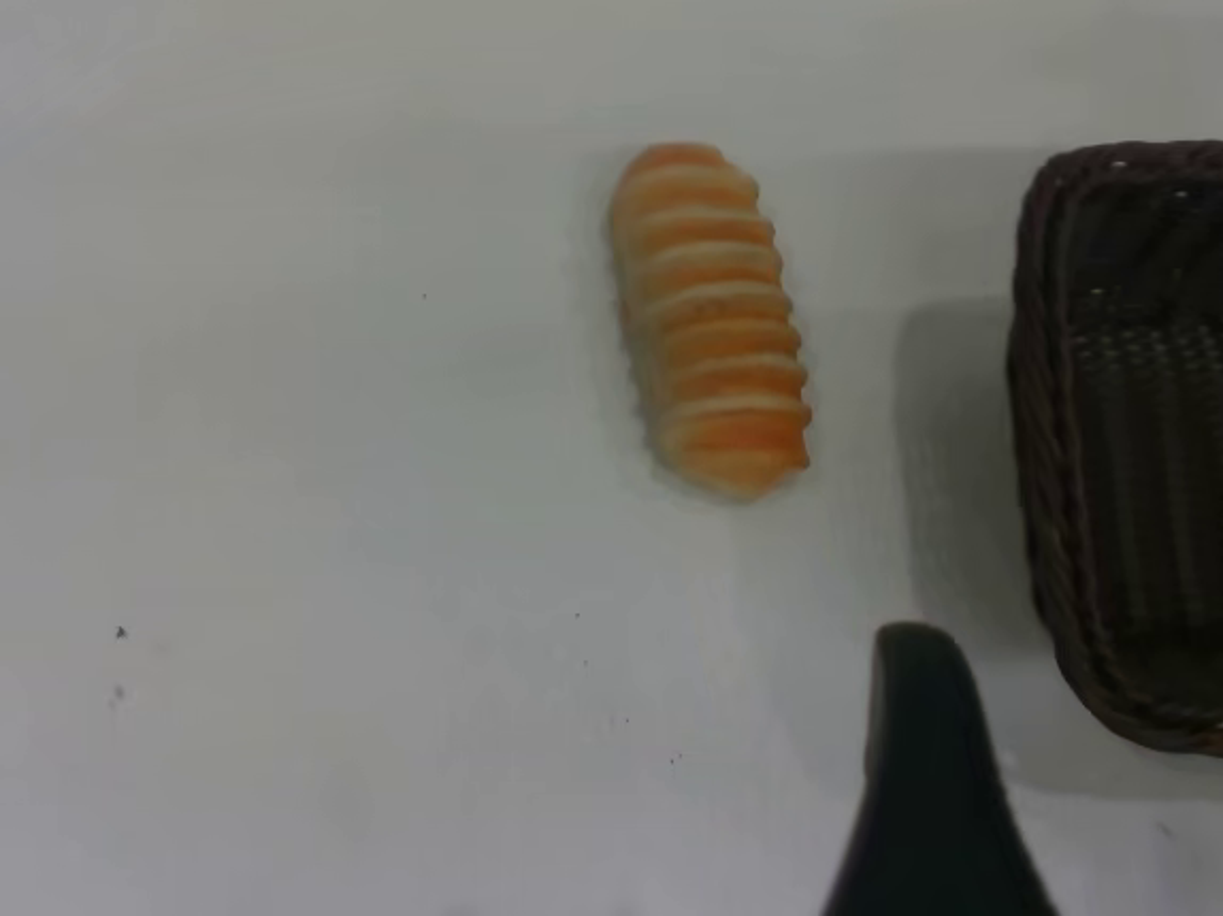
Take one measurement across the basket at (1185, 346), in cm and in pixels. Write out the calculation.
Physical size ≈ 21.1 cm
Opposite edges: (1186, 143), (1186, 750)
Apparent size = 750 − 143 = 607 px
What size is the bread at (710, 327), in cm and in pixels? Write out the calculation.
Physical size ≈ 14.7 cm
Opposite edges: (667, 145), (751, 497)
Apparent size = √((751 − 667)² + (497 − 145)²) = 362 px
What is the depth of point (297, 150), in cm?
52.8
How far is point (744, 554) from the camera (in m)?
0.492
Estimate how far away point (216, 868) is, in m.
0.422
